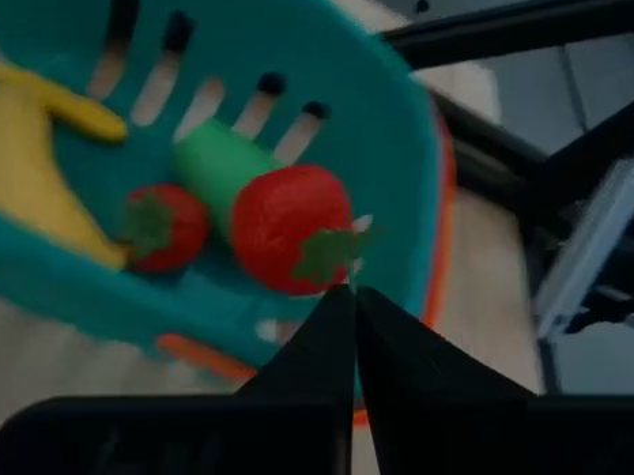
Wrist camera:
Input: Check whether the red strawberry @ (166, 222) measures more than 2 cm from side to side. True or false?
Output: true
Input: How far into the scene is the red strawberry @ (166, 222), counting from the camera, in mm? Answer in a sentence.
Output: Relative to the camera, the red strawberry @ (166, 222) sits at a depth of 183 mm.
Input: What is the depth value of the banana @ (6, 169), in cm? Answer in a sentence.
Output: The banana @ (6, 169) has a depth from the camera of 17.2 cm.
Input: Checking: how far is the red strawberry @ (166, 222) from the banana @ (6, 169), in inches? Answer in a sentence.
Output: The Euclidean distance from the red strawberry @ (166, 222) to the banana @ (6, 169) measures 2.5 in.
